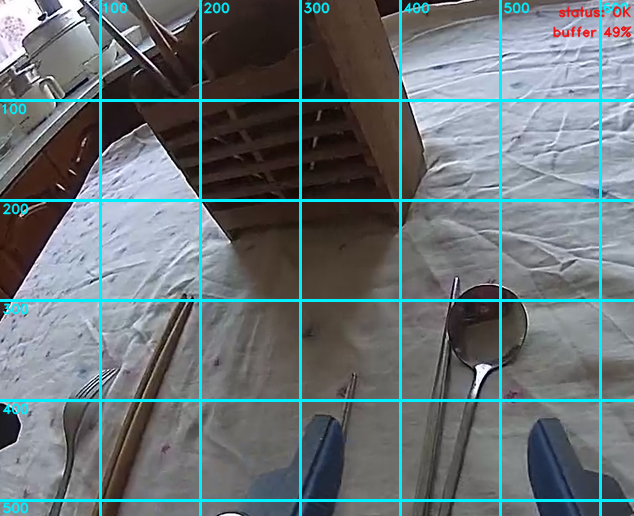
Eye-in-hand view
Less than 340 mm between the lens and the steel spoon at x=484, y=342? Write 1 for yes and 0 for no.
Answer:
1
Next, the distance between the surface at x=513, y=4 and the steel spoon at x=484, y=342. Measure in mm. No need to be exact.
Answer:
429 mm or so.
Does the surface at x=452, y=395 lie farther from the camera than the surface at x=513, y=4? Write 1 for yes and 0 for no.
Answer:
0
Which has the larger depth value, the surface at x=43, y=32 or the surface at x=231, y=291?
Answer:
The surface at x=43, y=32 is further away.
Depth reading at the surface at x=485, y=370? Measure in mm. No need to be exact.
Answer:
Approximately 196 mm.
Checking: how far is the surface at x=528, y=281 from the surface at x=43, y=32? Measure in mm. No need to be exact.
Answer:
Estimated: 1998 mm.
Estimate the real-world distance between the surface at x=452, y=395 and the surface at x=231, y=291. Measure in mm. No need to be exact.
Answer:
I'd say 169 mm.
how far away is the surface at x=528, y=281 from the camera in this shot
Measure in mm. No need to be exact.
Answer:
Depth: 219 mm.
